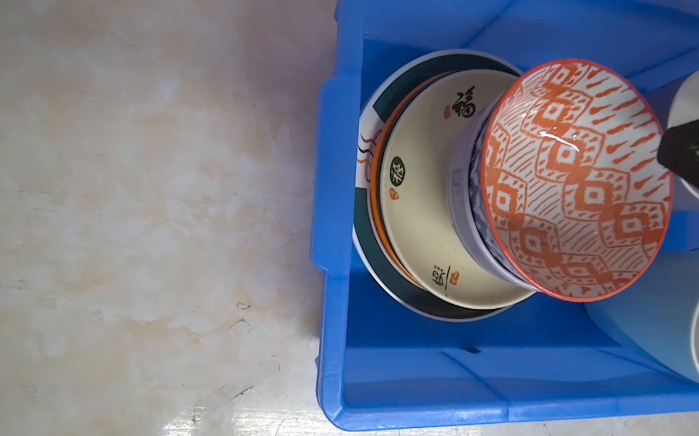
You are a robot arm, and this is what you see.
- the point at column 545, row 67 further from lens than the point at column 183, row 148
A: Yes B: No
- B
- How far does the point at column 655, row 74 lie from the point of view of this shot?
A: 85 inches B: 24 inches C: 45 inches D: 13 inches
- D
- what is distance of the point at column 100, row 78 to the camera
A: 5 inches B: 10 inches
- B
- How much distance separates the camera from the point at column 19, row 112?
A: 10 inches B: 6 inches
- A
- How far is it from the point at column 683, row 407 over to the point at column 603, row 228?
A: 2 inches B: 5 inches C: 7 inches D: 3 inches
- B
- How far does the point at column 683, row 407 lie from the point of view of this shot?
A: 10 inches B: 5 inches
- A
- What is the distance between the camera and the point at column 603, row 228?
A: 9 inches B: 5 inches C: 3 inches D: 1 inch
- A
